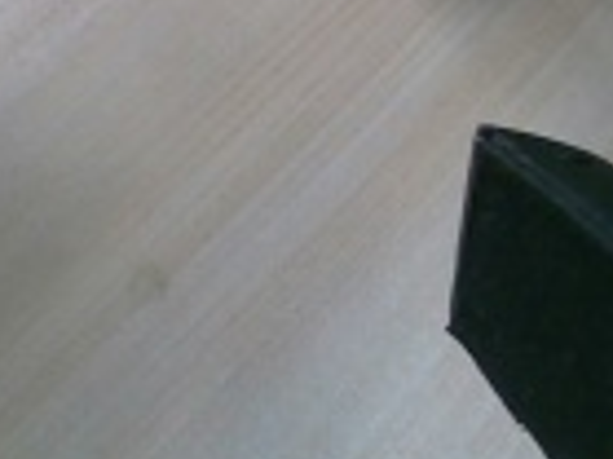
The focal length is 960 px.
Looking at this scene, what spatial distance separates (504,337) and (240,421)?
0.061m

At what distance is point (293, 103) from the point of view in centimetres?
15.8

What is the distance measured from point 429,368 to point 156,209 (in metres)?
0.053

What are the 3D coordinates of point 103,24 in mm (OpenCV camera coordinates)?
(-30, -31, 142)

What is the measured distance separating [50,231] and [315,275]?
44 millimetres

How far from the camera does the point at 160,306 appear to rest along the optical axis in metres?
0.144

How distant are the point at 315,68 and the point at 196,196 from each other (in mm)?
30

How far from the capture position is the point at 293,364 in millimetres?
155

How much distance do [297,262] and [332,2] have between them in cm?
4.4

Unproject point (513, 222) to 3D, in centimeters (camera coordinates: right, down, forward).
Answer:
(1.8, -0.1, 9.6)

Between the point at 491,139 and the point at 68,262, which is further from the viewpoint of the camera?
the point at 68,262

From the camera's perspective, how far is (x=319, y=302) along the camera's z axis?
0.517 feet

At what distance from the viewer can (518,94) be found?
0.590 ft

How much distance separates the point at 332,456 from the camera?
6.18 inches

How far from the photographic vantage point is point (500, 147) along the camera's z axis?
0.099 m

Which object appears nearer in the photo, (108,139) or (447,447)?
(108,139)

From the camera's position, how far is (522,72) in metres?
0.181

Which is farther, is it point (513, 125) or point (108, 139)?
point (513, 125)

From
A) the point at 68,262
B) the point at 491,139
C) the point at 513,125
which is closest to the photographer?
the point at 491,139

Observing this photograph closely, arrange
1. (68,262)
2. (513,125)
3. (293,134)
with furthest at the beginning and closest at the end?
(513,125) > (293,134) > (68,262)

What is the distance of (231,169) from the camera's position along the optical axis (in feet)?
0.496

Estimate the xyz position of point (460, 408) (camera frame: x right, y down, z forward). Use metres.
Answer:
(0.024, 0.028, 0.169)

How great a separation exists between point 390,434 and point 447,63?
6.3 centimetres
